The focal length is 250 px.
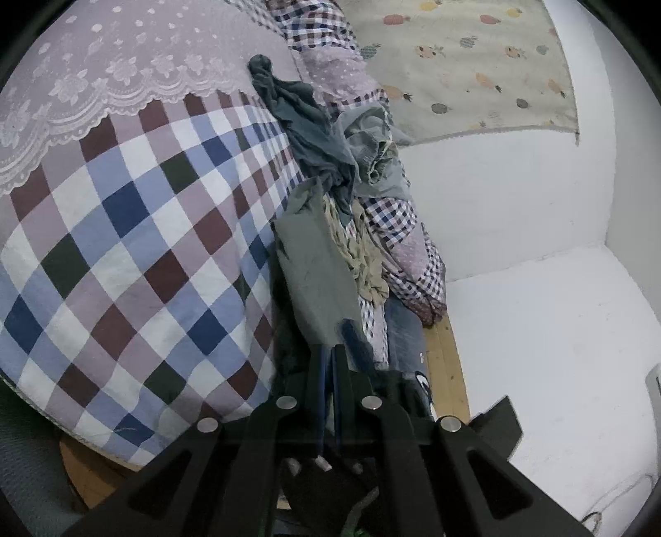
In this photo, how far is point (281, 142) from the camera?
13.53 inches

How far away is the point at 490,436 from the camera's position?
0.083 metres

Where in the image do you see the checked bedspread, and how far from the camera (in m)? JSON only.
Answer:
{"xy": [124, 248], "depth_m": 0.106}

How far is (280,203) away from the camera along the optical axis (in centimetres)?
27.6

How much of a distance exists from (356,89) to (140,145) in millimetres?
831

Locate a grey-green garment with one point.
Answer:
(316, 273)

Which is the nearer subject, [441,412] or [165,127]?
[165,127]

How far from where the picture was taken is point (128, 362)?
113 mm

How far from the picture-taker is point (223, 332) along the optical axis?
168 millimetres

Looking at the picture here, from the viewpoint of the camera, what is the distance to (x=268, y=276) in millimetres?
232

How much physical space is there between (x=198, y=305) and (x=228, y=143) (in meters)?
0.141

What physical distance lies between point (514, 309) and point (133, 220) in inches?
75.36

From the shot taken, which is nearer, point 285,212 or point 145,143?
point 145,143

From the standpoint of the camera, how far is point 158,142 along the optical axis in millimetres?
118

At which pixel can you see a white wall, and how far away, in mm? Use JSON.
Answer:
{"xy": [517, 198], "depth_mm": 1277}

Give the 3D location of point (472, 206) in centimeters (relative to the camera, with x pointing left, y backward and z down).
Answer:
(-95.5, -138.6, -51.6)

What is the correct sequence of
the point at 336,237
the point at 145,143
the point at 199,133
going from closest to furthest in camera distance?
the point at 145,143
the point at 199,133
the point at 336,237

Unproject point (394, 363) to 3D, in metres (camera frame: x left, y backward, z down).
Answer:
(-0.310, -1.068, 0.346)

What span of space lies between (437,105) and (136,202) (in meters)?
1.490

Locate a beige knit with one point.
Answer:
(366, 260)

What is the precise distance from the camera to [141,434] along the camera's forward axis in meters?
0.111
